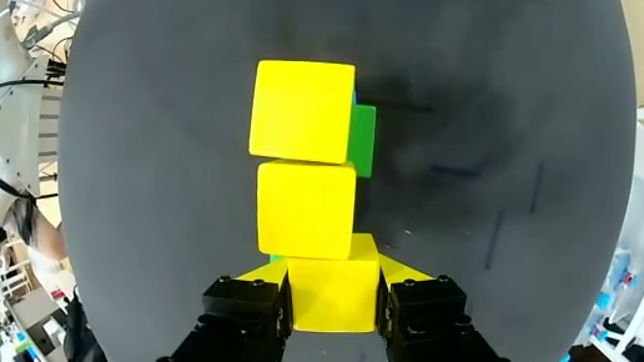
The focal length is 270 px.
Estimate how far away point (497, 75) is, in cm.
15.7
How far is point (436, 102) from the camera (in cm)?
16.1
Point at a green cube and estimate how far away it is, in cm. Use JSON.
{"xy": [362, 121], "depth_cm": 10.5}
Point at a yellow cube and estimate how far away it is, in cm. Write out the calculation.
Pixel: (303, 99)
Edge pixels: (297, 158), (306, 63)
Span in pixels = √((306 - 297)² + (158 - 63)²) = 95 px
Real span ≈ 3.0 cm
Depth = focal length × real span / span in pixels = 270 × 3.0 / 95 = 8.5 cm
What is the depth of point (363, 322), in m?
0.084
